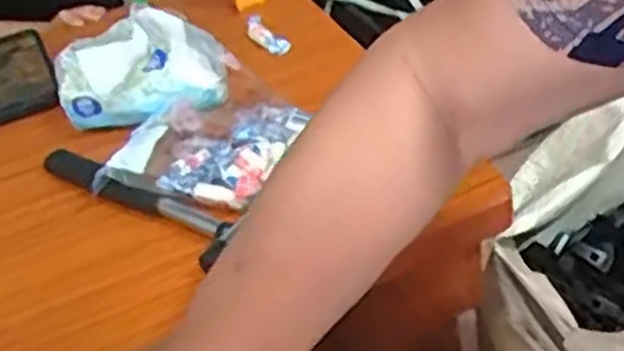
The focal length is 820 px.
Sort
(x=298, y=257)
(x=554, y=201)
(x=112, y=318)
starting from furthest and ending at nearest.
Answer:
(x=554, y=201)
(x=112, y=318)
(x=298, y=257)

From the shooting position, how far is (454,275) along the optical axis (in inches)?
22.84

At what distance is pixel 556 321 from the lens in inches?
22.31

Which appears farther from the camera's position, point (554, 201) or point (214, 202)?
point (554, 201)

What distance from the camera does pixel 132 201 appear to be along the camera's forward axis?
1.917ft

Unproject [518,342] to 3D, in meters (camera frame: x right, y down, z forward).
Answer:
(0.153, 0.124, 0.597)

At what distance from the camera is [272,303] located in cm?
31.8

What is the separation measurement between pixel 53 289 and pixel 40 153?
17.4cm

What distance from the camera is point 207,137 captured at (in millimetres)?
625

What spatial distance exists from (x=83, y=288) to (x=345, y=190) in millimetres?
261

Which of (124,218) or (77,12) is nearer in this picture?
(124,218)

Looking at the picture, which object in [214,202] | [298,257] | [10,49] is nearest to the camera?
[298,257]

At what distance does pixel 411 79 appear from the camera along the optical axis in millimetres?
364

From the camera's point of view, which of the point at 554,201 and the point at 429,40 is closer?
the point at 429,40

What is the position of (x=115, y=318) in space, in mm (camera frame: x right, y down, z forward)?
(-120, 88, 512)

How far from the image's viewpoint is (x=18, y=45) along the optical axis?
824mm

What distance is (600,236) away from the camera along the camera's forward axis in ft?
2.716

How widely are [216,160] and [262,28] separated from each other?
0.765 ft

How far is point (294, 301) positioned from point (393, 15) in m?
1.450

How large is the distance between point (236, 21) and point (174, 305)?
0.399 metres

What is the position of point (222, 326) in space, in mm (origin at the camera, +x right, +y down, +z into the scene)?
(-34, 58, 315)

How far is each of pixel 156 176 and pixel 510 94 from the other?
0.995 ft

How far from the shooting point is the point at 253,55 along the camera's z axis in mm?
765
